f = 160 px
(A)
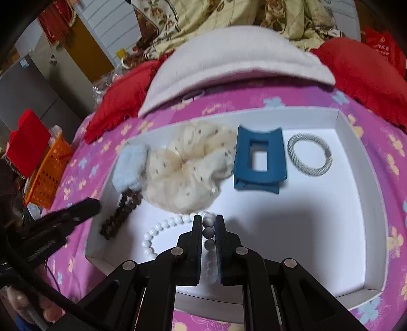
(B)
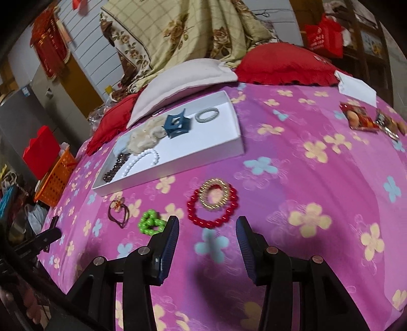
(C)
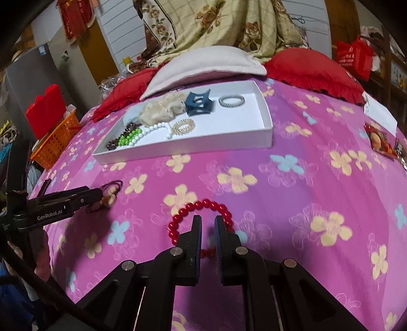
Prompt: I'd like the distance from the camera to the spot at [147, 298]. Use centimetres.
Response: 4.6

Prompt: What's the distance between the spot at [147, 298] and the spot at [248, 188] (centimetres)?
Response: 14.7

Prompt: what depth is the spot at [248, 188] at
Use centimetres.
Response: 16.9

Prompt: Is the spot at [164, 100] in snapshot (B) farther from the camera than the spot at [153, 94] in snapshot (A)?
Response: Yes

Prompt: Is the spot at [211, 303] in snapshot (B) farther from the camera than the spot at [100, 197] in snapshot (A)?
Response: No

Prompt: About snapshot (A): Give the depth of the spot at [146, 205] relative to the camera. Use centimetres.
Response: 19.8

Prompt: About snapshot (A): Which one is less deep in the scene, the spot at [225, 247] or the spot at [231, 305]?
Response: spot at [225, 247]

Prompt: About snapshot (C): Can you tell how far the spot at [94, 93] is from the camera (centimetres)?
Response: 117.0

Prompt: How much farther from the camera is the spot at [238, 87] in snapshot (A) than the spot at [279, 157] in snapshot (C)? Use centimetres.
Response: 8.9

